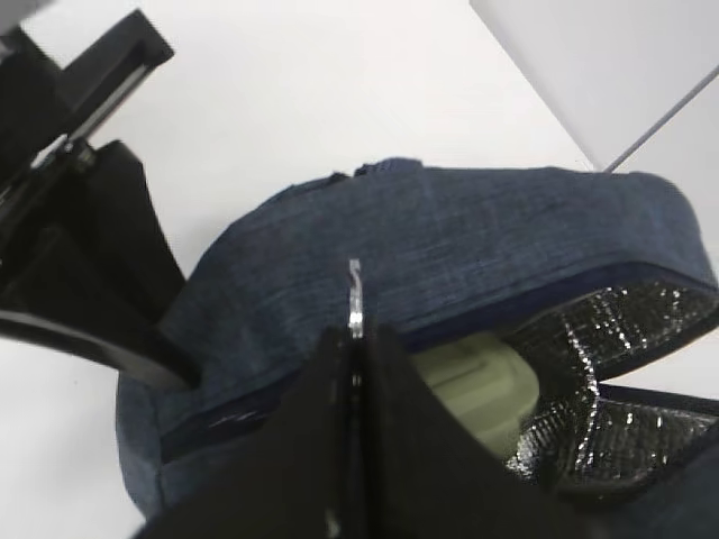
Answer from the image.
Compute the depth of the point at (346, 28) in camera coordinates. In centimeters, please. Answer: 55 cm
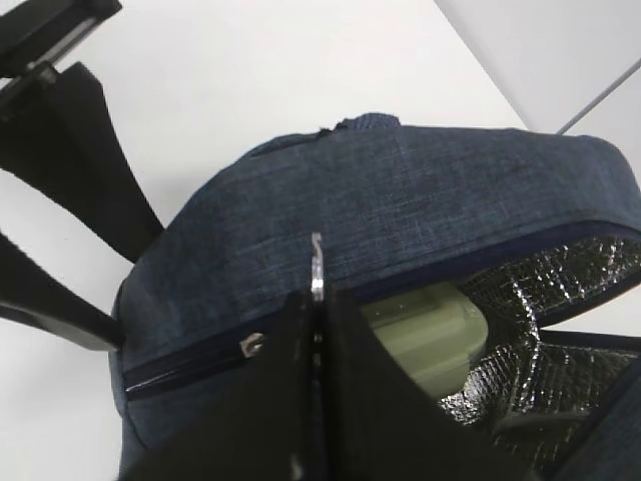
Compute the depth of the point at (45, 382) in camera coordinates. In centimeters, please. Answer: 28 cm
